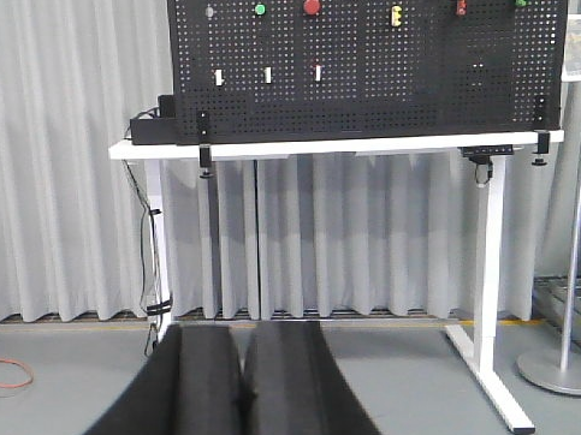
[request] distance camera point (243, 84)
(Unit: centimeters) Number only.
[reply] 151.8
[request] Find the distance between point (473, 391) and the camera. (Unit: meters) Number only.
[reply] 1.962
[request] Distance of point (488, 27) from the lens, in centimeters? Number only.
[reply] 152.4
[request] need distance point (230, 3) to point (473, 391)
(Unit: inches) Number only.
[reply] 55.1
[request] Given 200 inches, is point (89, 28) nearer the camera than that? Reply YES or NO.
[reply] YES
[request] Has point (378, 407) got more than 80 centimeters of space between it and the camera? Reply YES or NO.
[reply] YES
